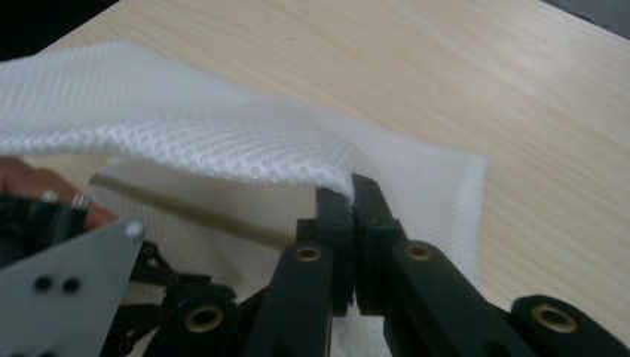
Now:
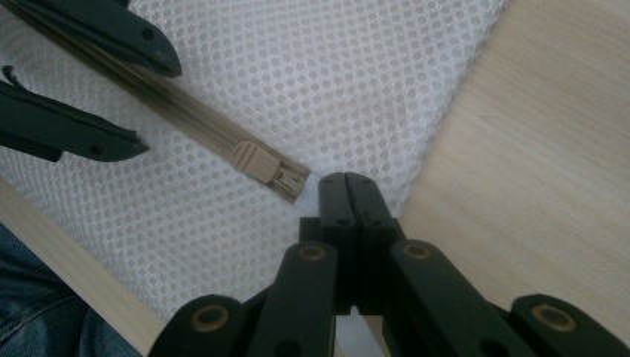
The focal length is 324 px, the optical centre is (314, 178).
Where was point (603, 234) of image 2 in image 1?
out of view
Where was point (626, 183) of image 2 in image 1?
out of view
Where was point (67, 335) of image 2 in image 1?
out of view
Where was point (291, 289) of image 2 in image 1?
on the gripper
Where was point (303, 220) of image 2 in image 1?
on the gripper
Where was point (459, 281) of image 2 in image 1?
on the gripper
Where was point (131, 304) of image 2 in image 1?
out of view
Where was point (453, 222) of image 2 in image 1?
out of view
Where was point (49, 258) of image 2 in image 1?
out of view
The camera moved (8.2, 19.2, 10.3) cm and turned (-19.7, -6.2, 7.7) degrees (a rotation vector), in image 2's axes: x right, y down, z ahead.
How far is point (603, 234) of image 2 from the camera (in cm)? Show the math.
Match in image 1: out of view, so can't triangulate
Depth by eye ≈ 10.0 cm
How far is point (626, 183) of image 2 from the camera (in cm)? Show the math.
Match in image 1: out of view, so can't triangulate
Depth by eye ≈ 10.0 cm
